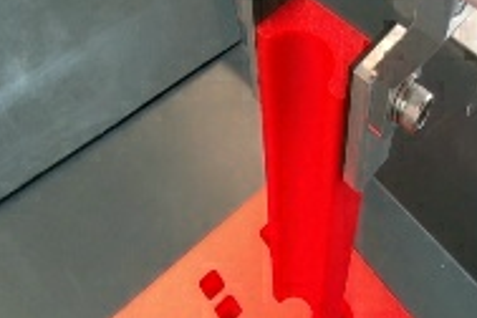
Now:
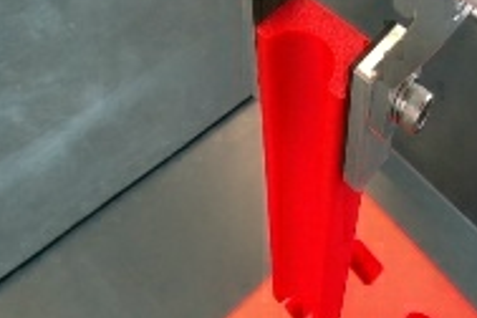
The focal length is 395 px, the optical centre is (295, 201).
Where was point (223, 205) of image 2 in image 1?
[152, 184]
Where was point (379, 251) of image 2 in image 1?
hidden
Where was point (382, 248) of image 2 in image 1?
hidden
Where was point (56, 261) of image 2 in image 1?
out of view
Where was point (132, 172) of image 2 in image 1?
[60, 150]
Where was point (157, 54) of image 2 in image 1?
[87, 29]
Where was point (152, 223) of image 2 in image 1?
[78, 201]
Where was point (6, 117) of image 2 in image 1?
out of view
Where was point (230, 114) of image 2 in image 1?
[167, 93]
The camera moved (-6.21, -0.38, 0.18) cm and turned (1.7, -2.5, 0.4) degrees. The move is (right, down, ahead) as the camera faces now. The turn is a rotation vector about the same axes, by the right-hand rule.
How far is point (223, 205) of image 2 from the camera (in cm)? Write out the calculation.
Same point in image 1: (152, 184)
Lens distortion: small
Without the rotation = (152, 184) rotated by (-1.7, 2.5, -0.4) degrees = (171, 197)
Shift in x = 171 − 223 = -52 px
Pixels from centre = 171 − 295 = -124 px
Depth = (focal length × move right − pixels from centre × move ahead) / shift = (395 × (-6.21) − (-124) × 0.18) / (-52) = (-2452.95 − (-22.32)) / (-52) = -2430.63 / (-52) = 46.7 cm
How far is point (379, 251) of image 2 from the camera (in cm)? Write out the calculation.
Same point in image 1: hidden, so can't triangulate
Depth by eye ≈ 37.9 cm
